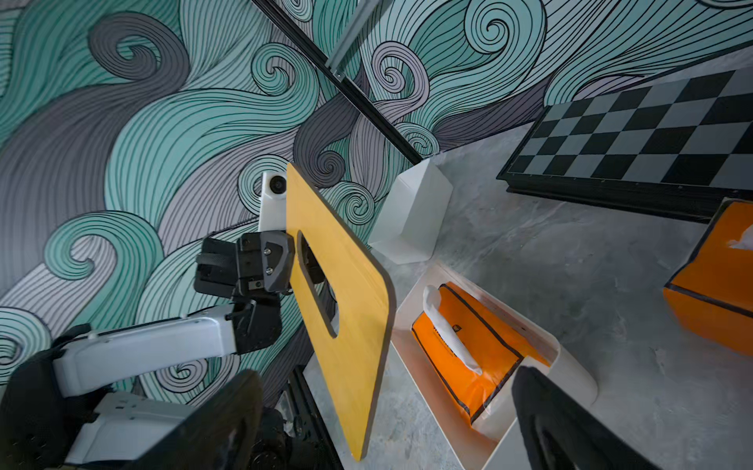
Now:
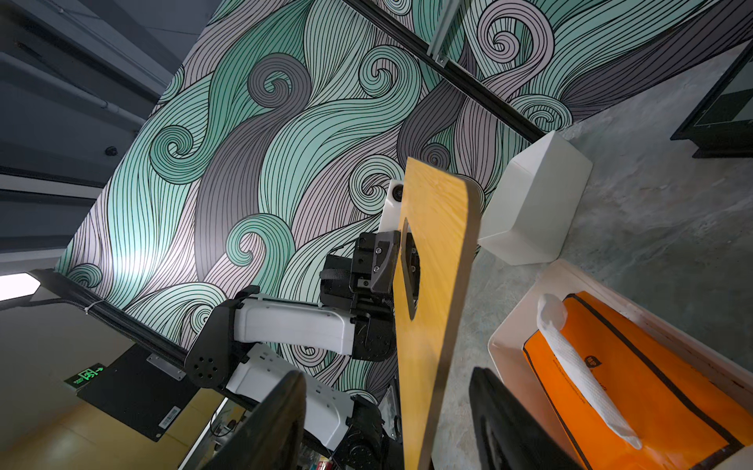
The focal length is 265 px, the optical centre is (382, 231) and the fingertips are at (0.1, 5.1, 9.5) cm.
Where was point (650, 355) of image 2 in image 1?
[486, 318]
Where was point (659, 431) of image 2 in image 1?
[490, 361]
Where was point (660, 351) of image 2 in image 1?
[490, 315]
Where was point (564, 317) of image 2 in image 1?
[439, 300]
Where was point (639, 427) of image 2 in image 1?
[481, 362]
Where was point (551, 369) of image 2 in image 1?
[432, 338]
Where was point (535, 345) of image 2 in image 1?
[421, 323]
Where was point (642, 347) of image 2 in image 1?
[482, 314]
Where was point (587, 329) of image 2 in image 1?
[452, 307]
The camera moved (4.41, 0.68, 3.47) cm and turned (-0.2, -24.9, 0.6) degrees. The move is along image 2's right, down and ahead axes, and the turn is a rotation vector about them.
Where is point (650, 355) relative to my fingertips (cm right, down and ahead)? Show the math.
In image 1: (486, 318)
Lens distortion: small
Without the rotation = (486, 318) rotated by (0.2, 24.9, -0.6) degrees = (661, 345)
Parallax in x = 661 - 650 = 11 px
Pixels from centre = 661 - 382 = 279 px
Depth = (focal length * move right - pixels from centre * move ahead) / parallax = (265 * 4.41 - 279 * 3.47) / 11 = (1168.65 - 968.13) / 11 = 200.52 / 11 = 18.2 cm
Right of the camera ~ 18.4 cm
Down from the camera ~ 8.0 cm
From the fingertips = (right, down, depth) - fingertips = (18.4, 8.0, 18.2) - (0.1, 5.1, 9.5) = (18.3, 2.9, 8.7) cm
Is that point where the fingertips would close? no
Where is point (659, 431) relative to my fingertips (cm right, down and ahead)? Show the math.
In image 1: (490, 361)
Lens distortion: small, but non-square pixels can throw off triangulation
Depth by eye ~ 15.7 cm
Right of the camera ~ 16.5 cm
Down from the camera ~ 11.1 cm
From the fingertips = (right, down, depth) - fingertips = (16.5, 11.1, 15.7) - (0.1, 5.1, 9.5) = (16.4, 6.0, 6.2) cm
Is that point where the fingertips would close? no
